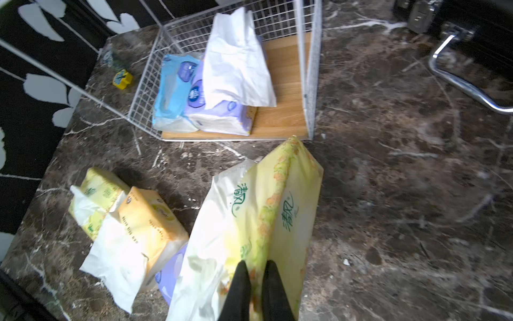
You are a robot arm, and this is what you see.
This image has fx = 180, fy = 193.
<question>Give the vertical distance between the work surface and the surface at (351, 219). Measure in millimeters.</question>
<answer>0 millimeters</answer>
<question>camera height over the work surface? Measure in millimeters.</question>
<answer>261 millimeters</answer>
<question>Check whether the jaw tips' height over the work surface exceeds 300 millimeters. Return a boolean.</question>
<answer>false</answer>
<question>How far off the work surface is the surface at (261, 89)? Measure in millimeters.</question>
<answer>63 millimeters</answer>
